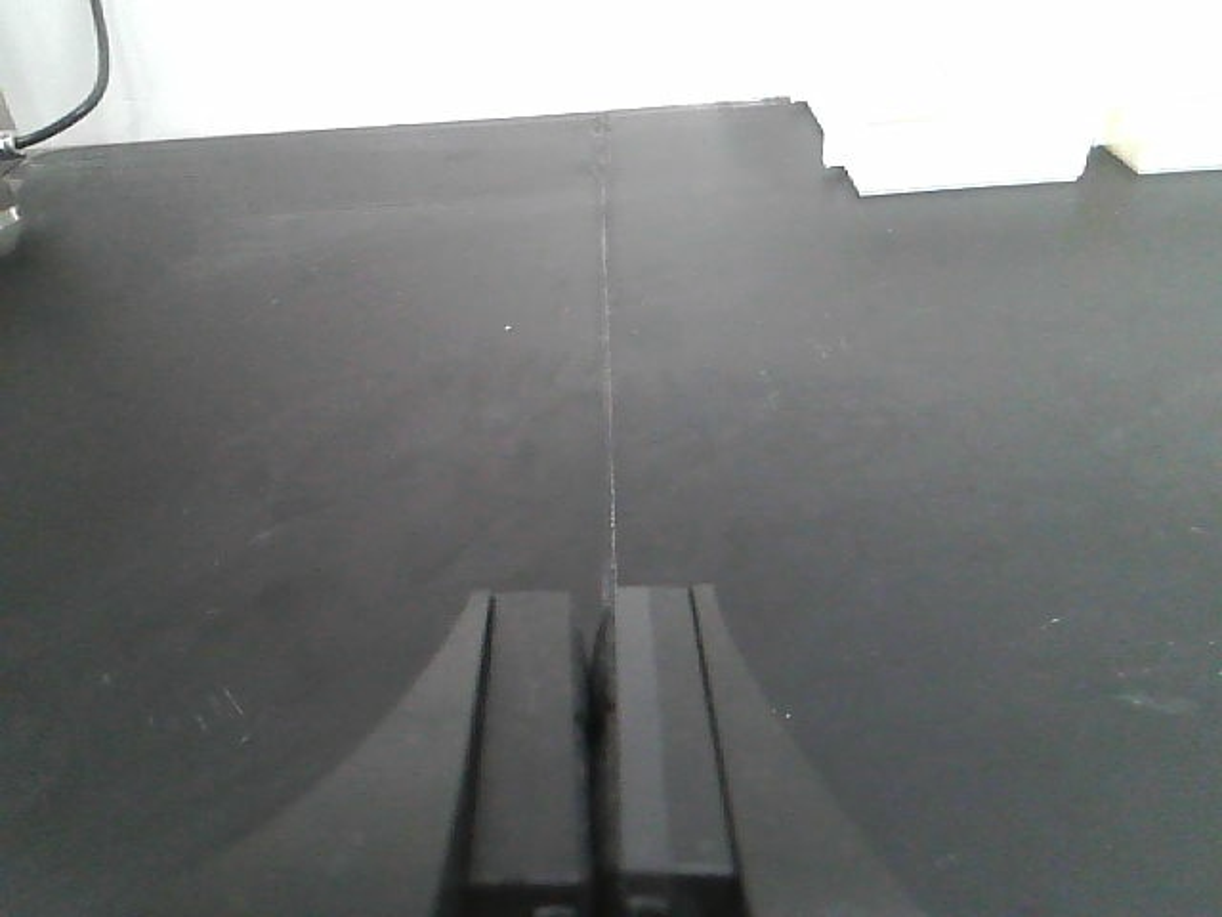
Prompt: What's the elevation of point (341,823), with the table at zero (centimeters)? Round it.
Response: Its height is 17 centimetres.

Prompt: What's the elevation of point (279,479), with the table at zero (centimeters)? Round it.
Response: It's 0 centimetres up.

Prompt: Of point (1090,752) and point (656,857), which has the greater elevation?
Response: Point (656,857) is higher.

